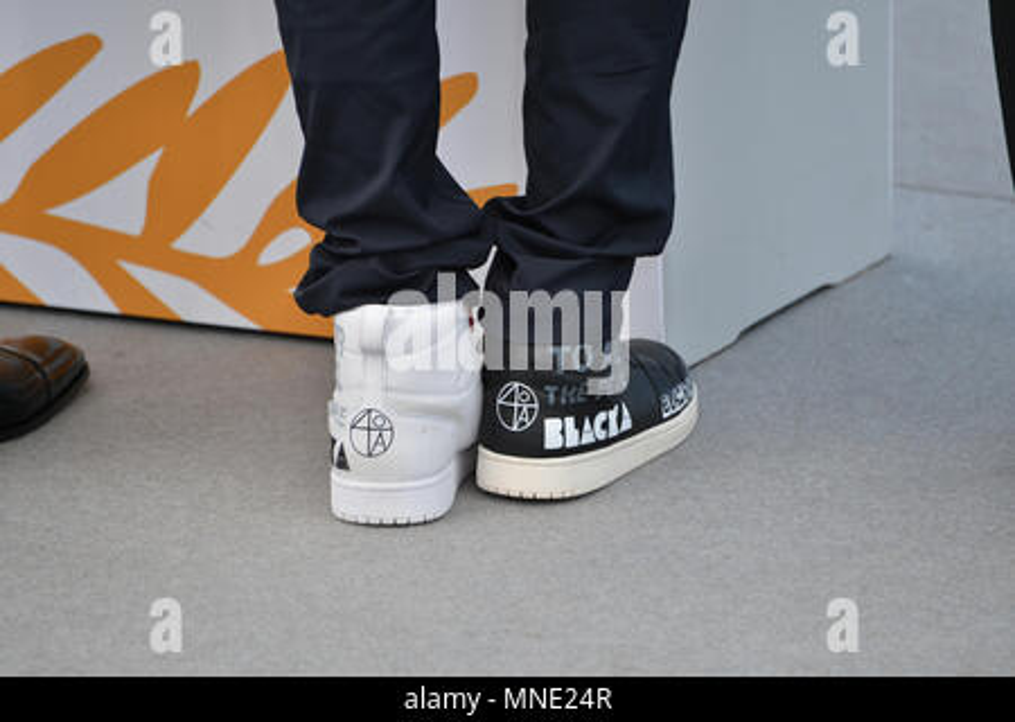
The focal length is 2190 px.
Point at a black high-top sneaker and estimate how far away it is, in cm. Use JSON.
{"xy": [580, 425], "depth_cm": 159.7}
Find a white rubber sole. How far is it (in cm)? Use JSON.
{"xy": [580, 463], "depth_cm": 159.7}
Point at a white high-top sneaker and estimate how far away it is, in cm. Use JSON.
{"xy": [402, 411], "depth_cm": 153.8}
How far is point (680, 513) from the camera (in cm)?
158.1
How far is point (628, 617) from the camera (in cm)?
143.0
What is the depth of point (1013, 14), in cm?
155.6
